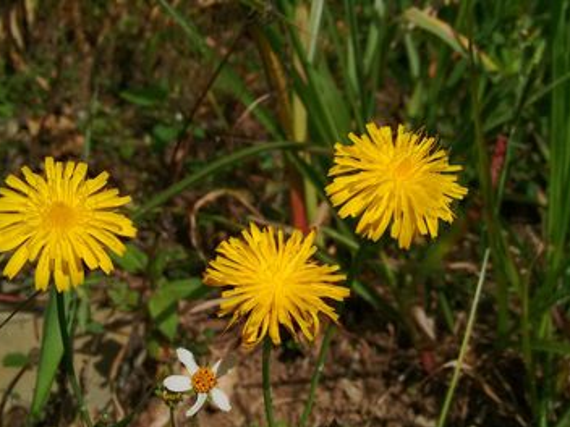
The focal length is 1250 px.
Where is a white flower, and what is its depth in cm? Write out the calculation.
Pixel: (198, 384)
Edge pixels: (178, 358), (229, 410)
Apparent size = √((229 − 178)² + (410 − 358)²) = 73 px
Physical size ≈ 1.8 cm
Depth = focal length × physical size ÷ apparent size = 1250 × 1.8 ÷ 73 = 30.8 cm
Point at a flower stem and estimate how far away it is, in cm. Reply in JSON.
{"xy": [73, 374], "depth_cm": 30.9}
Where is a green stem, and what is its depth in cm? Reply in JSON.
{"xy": [324, 353], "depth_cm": 32.0}
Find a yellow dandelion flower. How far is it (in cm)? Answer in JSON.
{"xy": [57, 224], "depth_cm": 29.2}
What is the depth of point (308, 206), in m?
0.467
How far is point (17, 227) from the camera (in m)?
0.293
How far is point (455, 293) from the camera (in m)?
0.468
